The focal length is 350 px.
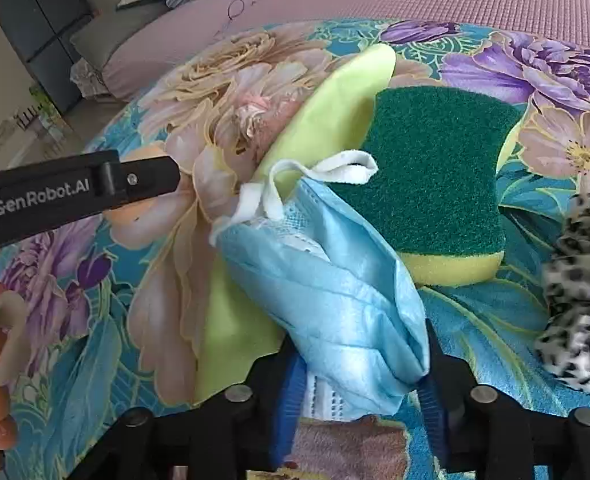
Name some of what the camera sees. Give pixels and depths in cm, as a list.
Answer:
- light blue face mask (328,283): 9.3 cm

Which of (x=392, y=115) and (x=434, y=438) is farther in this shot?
(x=392, y=115)

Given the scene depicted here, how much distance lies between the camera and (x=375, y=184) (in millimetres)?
133

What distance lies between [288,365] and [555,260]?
92 mm

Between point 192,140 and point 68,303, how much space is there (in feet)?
0.530

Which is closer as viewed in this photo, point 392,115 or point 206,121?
point 392,115

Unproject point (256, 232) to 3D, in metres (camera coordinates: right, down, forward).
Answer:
(-0.011, -0.002, 0.101)

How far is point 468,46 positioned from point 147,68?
0.879m

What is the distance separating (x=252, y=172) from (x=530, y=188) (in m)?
0.162

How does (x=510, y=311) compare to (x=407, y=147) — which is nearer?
(x=510, y=311)

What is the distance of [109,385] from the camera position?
0.558 ft

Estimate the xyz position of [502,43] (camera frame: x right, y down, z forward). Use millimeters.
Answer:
(161, -161, 216)

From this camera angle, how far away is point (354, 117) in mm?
163

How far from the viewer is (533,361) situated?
9.8cm

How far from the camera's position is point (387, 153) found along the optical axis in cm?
13.9

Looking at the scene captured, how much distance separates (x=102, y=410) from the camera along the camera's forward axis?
0.528 ft

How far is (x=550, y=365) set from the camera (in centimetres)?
8.4

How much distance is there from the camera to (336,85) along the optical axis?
0.157 meters
